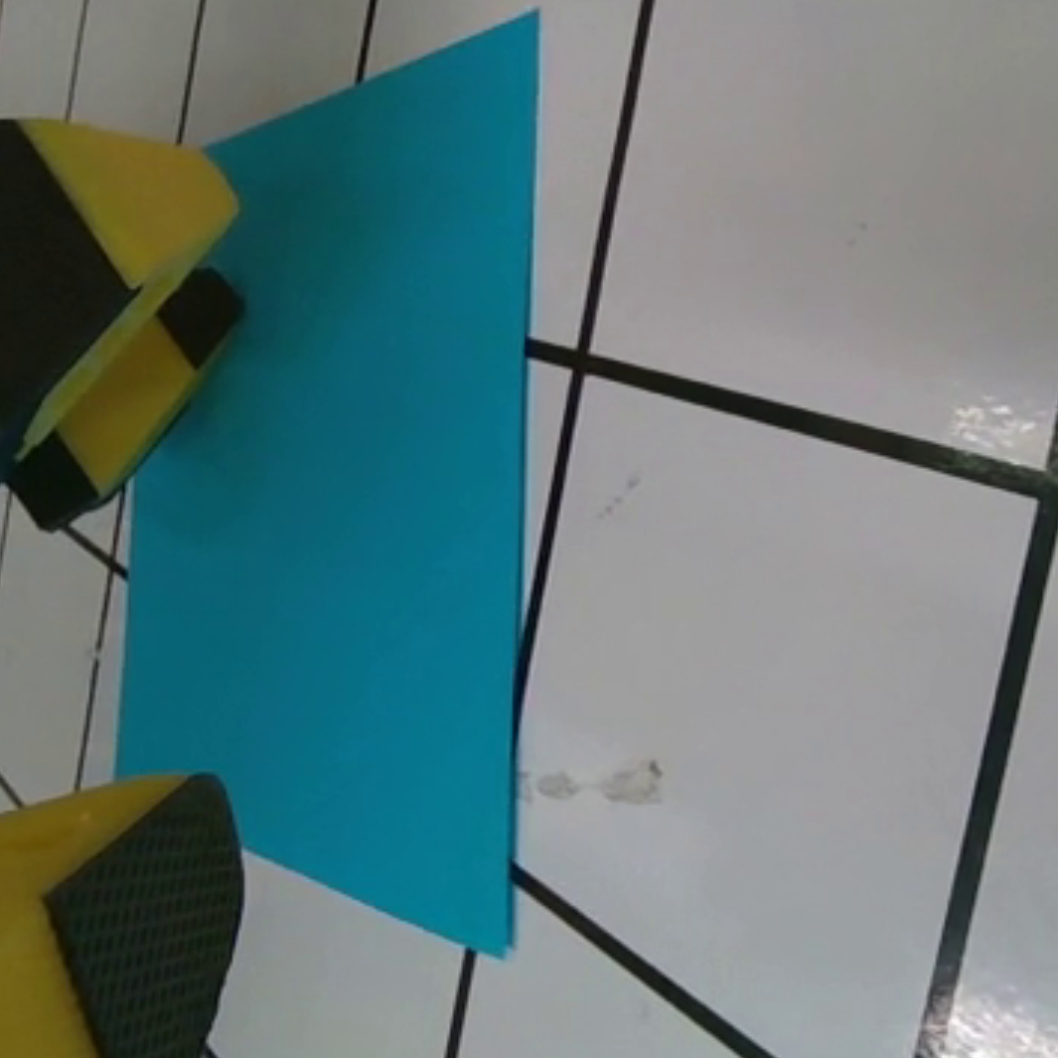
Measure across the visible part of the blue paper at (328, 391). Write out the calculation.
True size ≈ 18.9 cm
Opposite edges: (314, 878), (338, 97)
Size in the image = √((338 - 314)² + (878 - 97)²) = 781 px
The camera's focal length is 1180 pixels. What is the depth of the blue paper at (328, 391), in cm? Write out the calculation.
Distance = focal length × true size / size in the image = 1180 × 18.9 / 781 = 28.6 cm
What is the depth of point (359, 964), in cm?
26.2
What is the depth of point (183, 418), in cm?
34.1
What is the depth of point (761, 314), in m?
0.198
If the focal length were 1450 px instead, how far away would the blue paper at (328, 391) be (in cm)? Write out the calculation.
Distance = focal length × true size / size in the image = 1450 × 18.9 / 781 = 35.1 cm
